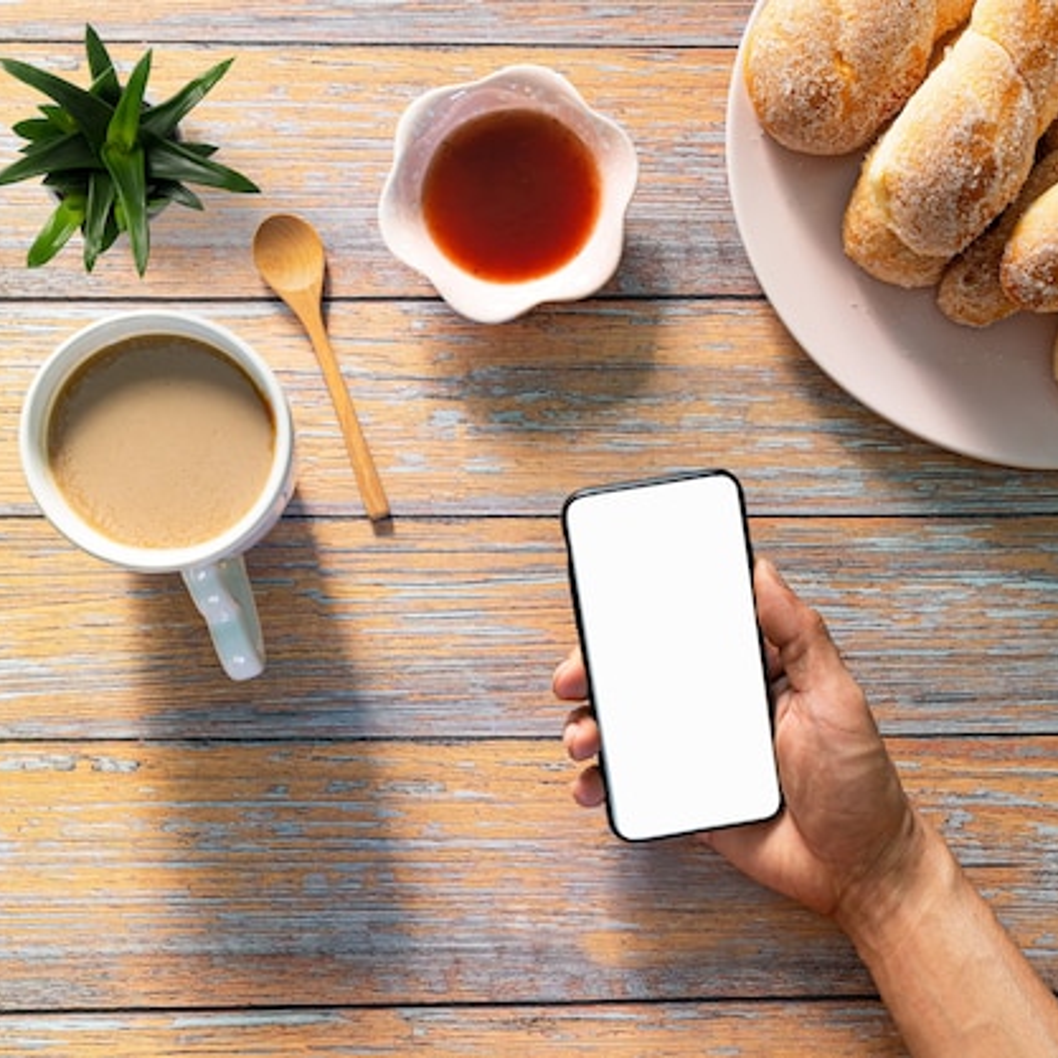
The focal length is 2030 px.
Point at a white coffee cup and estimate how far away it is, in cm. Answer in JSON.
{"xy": [194, 559], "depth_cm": 76.4}
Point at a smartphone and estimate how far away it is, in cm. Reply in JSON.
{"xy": [673, 653], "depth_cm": 78.3}
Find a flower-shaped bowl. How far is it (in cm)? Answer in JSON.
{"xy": [455, 117], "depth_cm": 83.1}
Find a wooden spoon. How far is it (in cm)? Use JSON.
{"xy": [305, 298], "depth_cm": 83.9}
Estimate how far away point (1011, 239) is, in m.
0.796
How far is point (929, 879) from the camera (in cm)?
81.8
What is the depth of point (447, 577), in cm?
85.0
